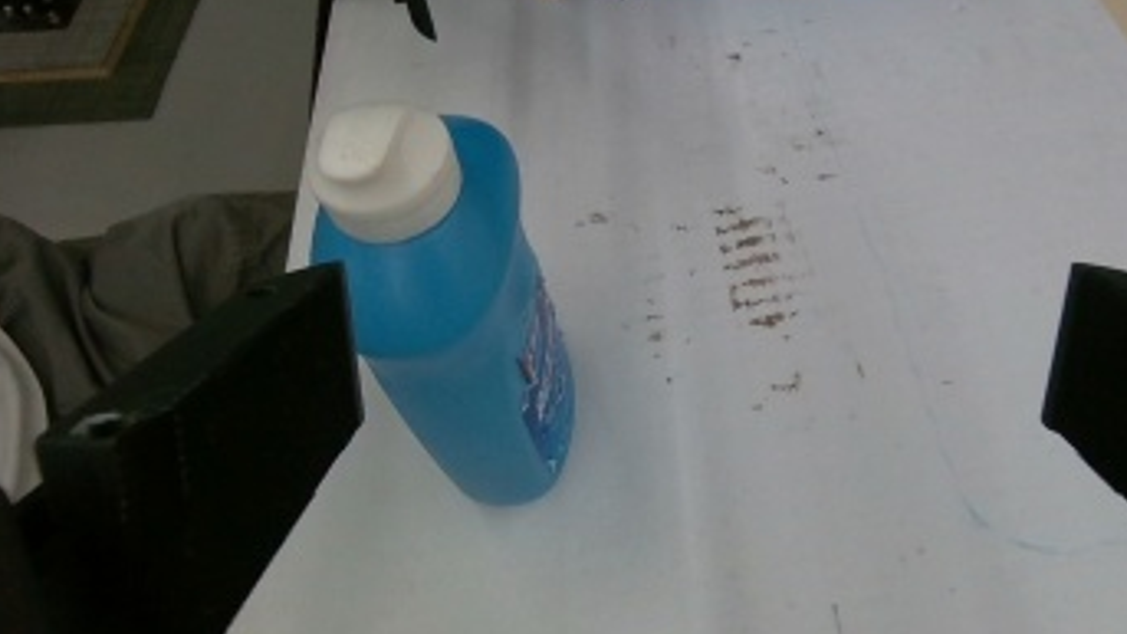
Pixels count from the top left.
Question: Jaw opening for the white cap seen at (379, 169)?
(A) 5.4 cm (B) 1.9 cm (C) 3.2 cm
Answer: C

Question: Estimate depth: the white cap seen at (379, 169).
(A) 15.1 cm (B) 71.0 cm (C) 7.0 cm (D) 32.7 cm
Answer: A

